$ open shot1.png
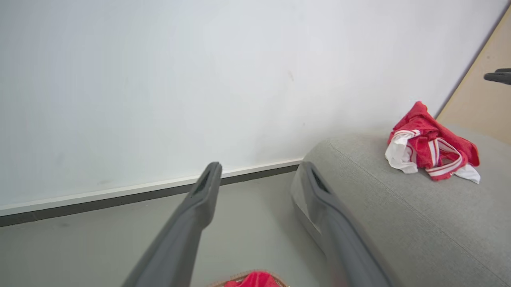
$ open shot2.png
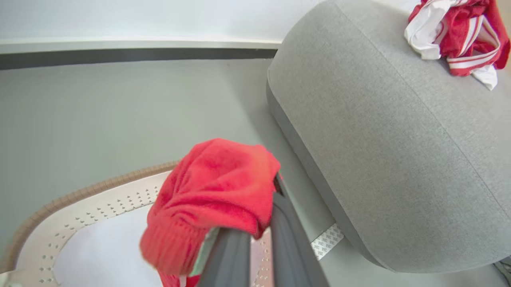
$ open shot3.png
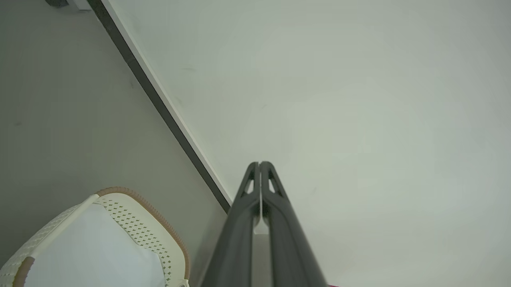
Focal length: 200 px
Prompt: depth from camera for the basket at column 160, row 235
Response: 17.7 in

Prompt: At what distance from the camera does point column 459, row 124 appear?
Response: 24.0 in

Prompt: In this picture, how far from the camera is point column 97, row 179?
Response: 18.3 in

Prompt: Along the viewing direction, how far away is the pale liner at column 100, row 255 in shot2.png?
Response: 10.3 in

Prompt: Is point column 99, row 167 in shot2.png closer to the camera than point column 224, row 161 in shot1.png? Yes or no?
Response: Yes

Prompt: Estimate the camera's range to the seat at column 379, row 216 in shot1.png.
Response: 15.7 in

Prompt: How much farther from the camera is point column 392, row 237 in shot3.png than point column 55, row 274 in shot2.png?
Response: 27.3 in

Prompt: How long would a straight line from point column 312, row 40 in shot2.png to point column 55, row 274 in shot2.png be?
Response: 21.0 in

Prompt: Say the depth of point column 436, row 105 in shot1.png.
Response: 49.1 in

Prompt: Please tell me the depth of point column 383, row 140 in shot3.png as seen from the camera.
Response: 26.6 in

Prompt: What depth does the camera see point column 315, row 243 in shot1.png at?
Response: 24.9 in

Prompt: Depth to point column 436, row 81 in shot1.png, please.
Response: 42.2 in

